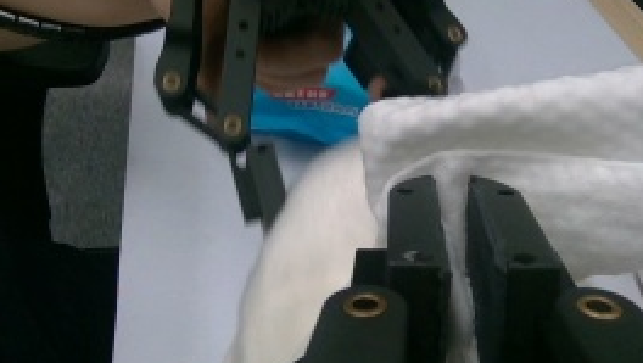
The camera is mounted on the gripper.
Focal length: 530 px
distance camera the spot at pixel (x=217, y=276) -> 0.356 meters.
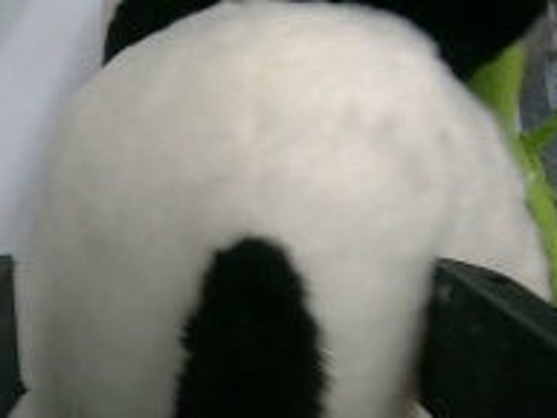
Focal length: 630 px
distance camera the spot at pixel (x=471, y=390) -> 0.091 meters.
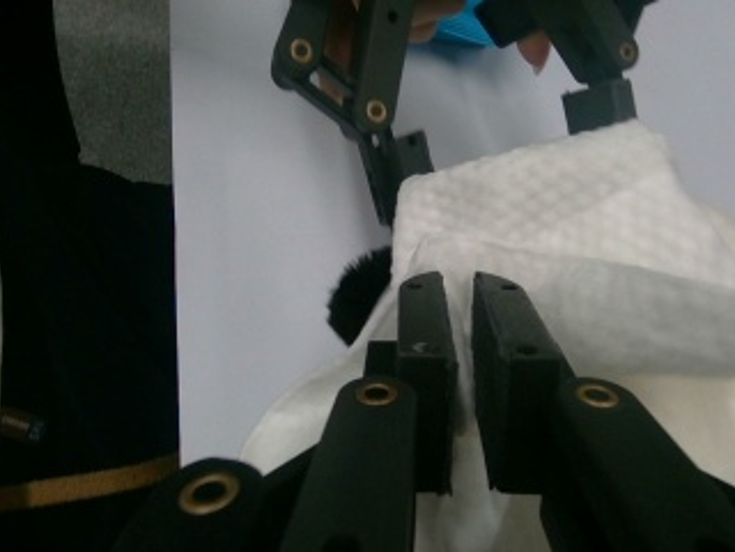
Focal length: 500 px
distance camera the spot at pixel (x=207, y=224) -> 0.236 meters.
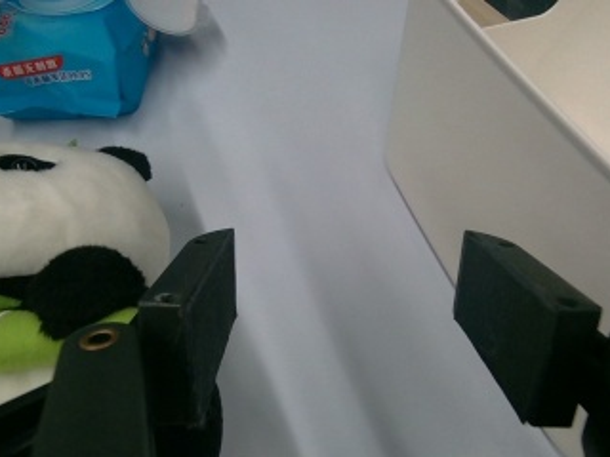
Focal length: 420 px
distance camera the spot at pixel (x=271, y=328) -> 0.249 meters.
